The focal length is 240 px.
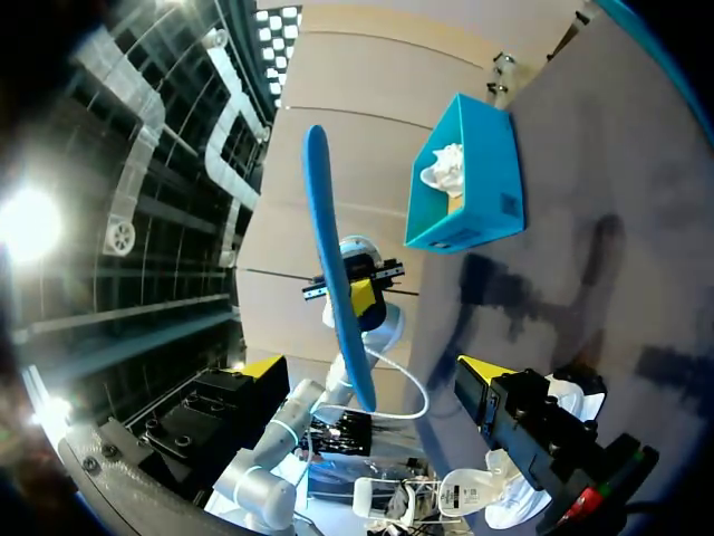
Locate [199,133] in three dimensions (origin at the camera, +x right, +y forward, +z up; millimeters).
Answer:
(-3533, 3133, 2870)

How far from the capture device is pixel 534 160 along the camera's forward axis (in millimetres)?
332

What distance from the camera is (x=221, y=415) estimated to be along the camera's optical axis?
55mm

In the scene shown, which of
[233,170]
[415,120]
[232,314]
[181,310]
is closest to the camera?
[415,120]

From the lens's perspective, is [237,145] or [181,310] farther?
[237,145]

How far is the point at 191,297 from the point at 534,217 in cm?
600.0

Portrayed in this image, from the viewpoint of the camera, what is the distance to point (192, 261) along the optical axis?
4110 mm

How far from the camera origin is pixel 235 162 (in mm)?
4552

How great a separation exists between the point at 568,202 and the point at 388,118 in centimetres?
181.5

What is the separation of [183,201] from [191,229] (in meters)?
0.691

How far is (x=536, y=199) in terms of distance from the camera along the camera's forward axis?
0.337 m

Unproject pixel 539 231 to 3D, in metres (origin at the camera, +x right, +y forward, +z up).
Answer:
(0.289, 0.329, 0.075)

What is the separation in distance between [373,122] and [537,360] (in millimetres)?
1946

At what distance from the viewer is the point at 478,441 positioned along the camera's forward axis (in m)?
0.367

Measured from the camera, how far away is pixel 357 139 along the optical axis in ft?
5.497

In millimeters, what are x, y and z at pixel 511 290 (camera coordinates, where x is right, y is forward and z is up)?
(265, 393, -31)

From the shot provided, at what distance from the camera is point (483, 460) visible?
0.323 m

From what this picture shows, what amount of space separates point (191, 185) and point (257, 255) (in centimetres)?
388.6

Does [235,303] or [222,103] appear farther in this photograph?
[235,303]

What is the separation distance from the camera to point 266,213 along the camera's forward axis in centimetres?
170.6

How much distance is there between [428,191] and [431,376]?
607mm

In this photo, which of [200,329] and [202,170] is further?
[200,329]

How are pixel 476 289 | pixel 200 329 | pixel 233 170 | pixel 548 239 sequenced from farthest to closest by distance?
pixel 233 170
pixel 200 329
pixel 476 289
pixel 548 239
